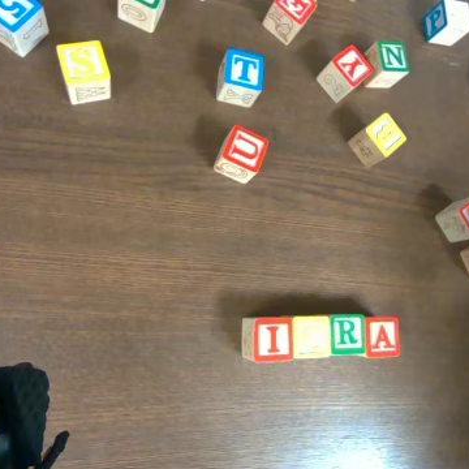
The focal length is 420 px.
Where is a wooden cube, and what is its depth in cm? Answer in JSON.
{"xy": [82, 60], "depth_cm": 29.4}
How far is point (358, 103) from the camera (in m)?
0.399
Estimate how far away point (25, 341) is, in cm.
28.2
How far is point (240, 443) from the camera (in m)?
0.314
